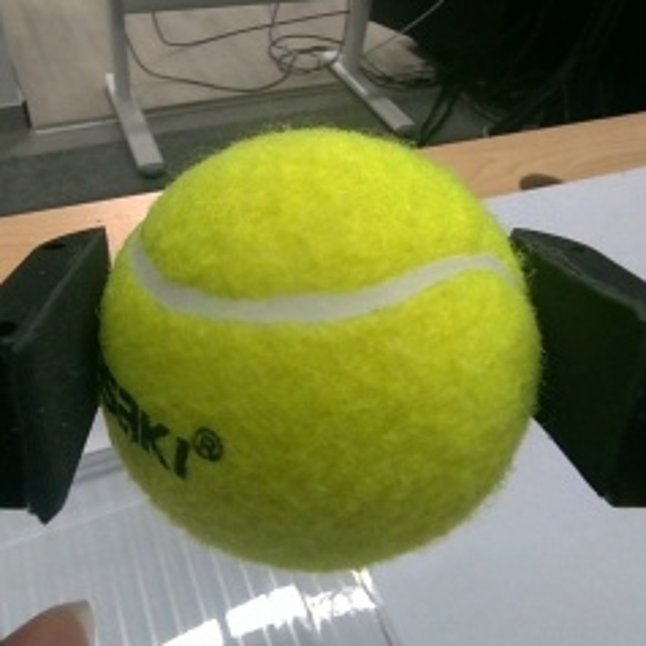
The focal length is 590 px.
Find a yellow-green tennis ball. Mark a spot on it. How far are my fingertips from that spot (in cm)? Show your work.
Where the fingertips would meet: at (294, 295), depth ≈ 10.8 cm
Yellow-green tennis ball: at (321, 340), depth ≈ 7.6 cm
Ahead = object depth − fingertip depth = 7.6 − 10.8 = -3.2 cm
Right of the fingertips ≈ 0.2 cm
Down from the fingertips ≈ 0.7 cm
Distance = √(ahead² + right² + down²) = √((-3.2)² + 0.2² + 0.7²) = 3.3 cm
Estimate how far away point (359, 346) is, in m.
0.076
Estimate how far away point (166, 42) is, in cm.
212.7
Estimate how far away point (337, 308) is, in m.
0.076
